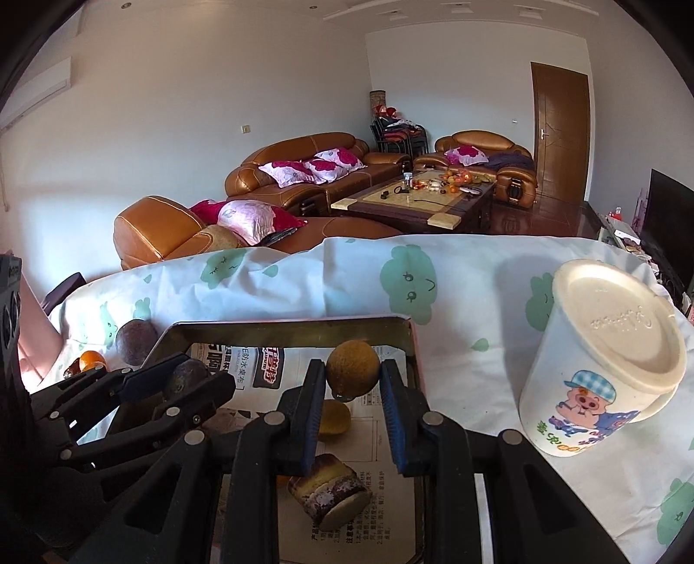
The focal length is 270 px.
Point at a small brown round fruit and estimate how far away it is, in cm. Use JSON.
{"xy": [352, 365], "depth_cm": 11.1}
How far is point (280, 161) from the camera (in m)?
2.200
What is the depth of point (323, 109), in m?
2.882
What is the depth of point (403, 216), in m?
1.330
